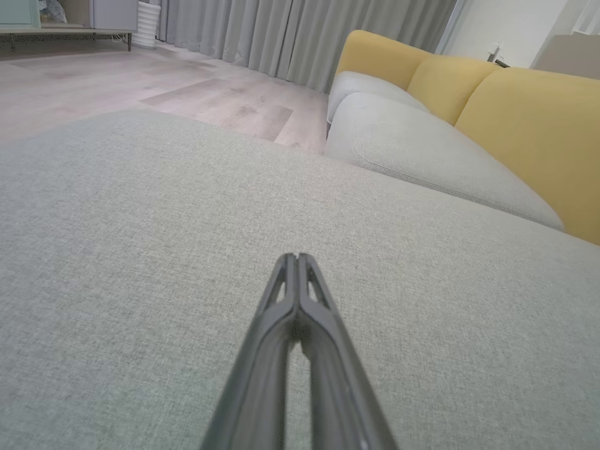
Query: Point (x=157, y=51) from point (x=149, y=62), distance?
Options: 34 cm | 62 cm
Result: 62 cm
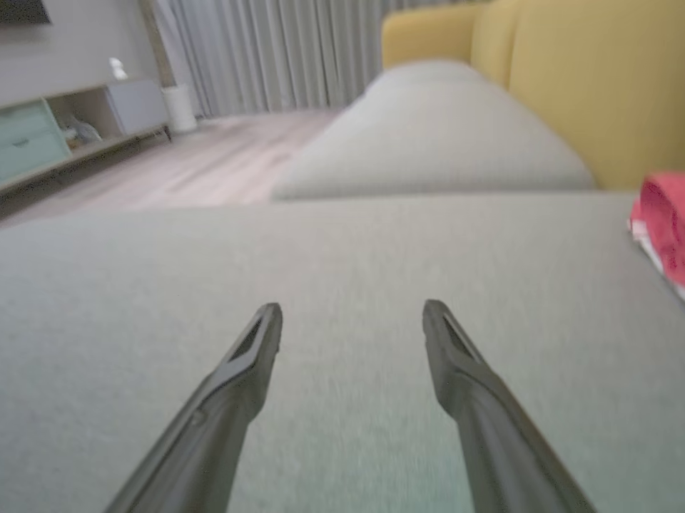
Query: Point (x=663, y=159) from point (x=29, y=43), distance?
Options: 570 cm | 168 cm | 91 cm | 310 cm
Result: 310 cm
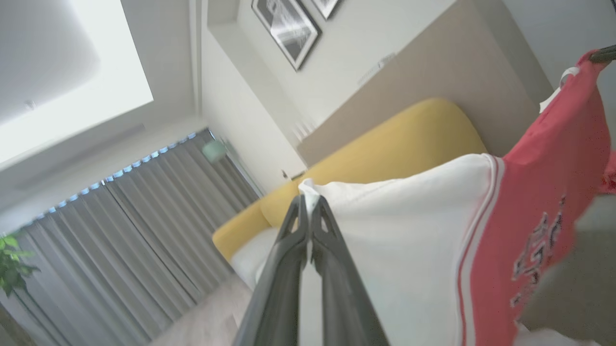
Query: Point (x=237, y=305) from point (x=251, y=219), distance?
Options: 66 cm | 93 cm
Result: 93 cm
